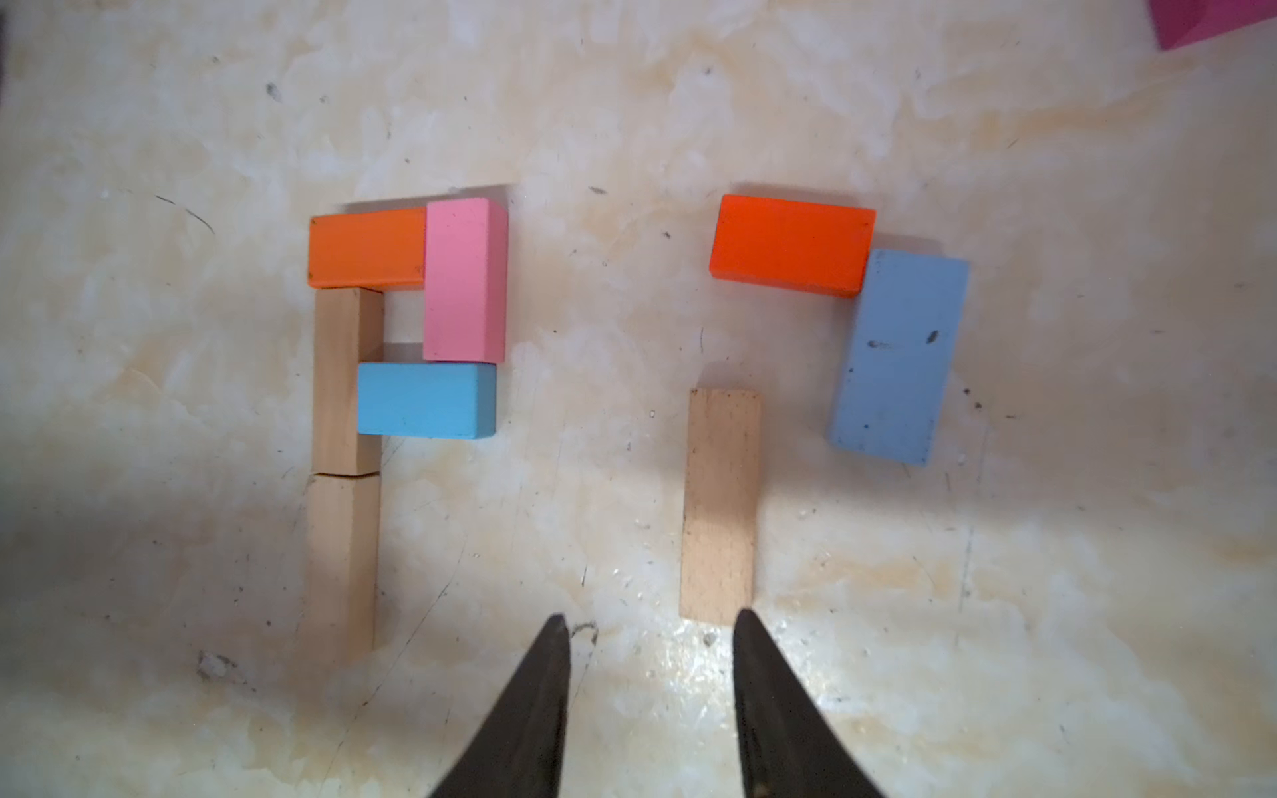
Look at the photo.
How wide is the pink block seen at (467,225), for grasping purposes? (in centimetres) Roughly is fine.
3 cm
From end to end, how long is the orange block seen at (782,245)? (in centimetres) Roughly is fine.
5 cm
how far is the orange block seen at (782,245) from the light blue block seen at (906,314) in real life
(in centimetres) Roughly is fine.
4 cm
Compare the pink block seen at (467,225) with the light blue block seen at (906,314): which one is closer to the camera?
the light blue block
